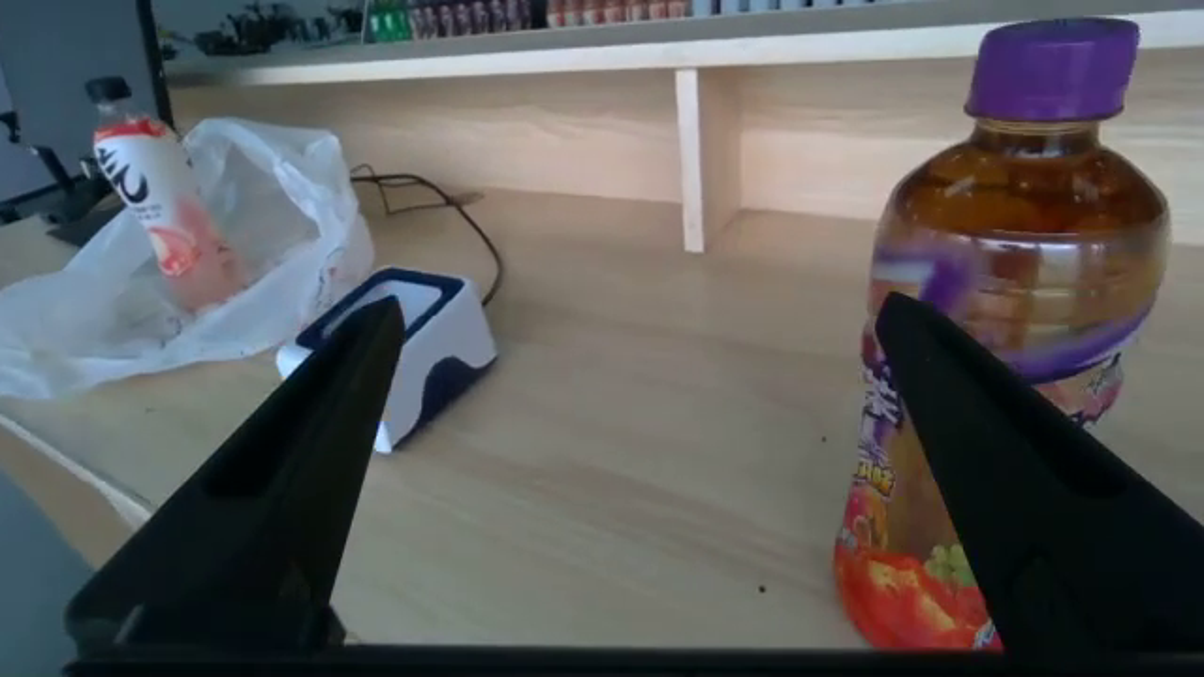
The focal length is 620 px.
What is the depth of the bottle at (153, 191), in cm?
54.4
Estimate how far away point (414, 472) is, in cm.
37.0
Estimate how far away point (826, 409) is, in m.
0.364
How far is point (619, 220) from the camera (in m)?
0.639
